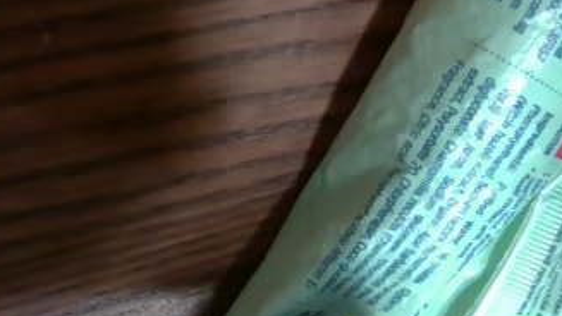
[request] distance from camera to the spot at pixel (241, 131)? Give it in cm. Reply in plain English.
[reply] That's 9.3 cm.
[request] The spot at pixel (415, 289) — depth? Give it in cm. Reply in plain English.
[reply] The depth is 8.5 cm.
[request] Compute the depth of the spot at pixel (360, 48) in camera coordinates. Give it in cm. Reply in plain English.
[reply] The depth is 9.3 cm.
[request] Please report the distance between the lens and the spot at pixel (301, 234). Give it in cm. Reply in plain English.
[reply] 9.0 cm from the camera.
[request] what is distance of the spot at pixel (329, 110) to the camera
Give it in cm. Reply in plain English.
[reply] I'd estimate 9.5 cm.
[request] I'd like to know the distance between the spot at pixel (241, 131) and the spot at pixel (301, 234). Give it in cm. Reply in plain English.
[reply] 1.9 cm or so.
